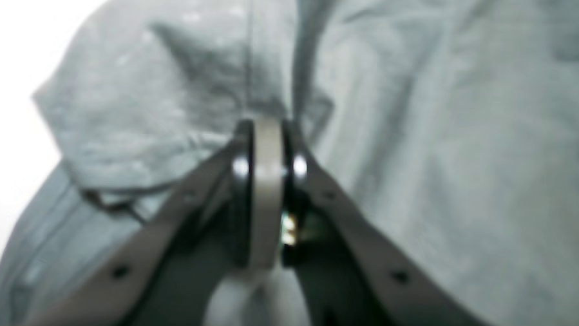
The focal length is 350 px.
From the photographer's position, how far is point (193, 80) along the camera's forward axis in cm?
13.0

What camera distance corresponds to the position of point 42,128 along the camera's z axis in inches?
4.79

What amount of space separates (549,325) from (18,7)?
0.261m

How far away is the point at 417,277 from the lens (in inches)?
2.57

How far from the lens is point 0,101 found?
0.121 m

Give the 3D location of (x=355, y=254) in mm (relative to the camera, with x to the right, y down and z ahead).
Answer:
(13, 18, 70)

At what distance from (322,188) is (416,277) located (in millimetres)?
32

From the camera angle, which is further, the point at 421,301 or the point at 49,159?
the point at 49,159

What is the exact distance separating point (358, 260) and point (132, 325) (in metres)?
0.041

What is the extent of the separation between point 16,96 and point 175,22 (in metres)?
0.066

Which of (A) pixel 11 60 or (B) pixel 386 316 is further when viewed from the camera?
(A) pixel 11 60

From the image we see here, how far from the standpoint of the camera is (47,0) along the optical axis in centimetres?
12.3

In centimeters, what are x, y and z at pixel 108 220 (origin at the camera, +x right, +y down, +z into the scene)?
(-6.6, 2.1, 12.3)

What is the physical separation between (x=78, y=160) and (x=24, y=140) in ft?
0.080

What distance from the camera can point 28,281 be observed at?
11.7 cm

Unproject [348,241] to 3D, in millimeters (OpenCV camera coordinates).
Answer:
(12, 16, 73)

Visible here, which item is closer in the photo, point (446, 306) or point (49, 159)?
point (446, 306)

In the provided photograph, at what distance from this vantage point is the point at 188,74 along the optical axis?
0.426 ft

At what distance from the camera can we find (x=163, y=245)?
0.223 ft

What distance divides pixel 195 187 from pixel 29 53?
0.093m

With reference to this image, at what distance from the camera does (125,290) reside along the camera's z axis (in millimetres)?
57
